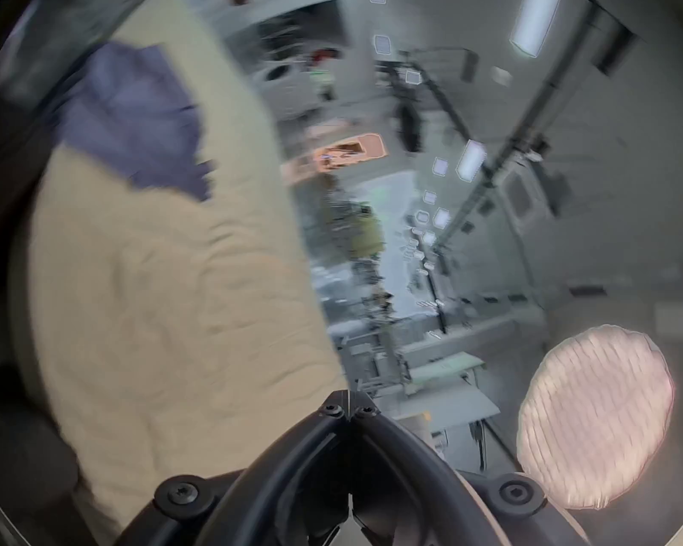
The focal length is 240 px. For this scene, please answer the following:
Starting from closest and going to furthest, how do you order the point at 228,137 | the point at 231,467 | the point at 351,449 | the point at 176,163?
the point at 351,449
the point at 231,467
the point at 176,163
the point at 228,137

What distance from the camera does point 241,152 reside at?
69.2 centimetres

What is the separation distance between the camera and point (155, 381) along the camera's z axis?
243 mm

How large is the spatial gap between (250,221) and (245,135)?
36.4 centimetres

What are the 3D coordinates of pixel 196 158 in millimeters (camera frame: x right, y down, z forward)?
(-325, -262, 447)

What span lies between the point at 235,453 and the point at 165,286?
12.52 inches

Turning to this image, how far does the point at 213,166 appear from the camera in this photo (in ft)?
1.680

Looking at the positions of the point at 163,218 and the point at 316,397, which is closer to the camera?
the point at 163,218

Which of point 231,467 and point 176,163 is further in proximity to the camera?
point 176,163

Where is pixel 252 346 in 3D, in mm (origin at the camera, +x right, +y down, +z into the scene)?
(-208, 167, 521)

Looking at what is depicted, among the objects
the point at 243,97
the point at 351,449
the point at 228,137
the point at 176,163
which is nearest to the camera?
the point at 351,449

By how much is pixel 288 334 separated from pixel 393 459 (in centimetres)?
72.6

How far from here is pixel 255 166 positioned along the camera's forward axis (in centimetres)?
79.6

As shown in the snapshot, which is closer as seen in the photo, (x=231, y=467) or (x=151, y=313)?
(x=151, y=313)

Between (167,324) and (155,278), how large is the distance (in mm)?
70

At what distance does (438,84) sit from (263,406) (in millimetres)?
7389

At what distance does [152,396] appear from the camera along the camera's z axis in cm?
22.6

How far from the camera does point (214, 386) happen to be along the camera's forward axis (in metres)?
0.356

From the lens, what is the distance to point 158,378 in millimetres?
249

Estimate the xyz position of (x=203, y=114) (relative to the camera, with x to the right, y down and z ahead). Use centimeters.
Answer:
(-36.5, -42.6, 48.9)

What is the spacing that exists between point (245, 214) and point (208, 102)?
36.6 centimetres

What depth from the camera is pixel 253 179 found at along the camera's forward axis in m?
0.750

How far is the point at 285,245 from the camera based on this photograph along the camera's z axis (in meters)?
0.932
